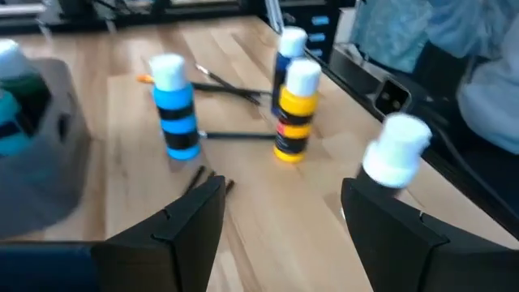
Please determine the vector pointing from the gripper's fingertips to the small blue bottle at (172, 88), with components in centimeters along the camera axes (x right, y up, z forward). -8.2, 6.7, 10.2
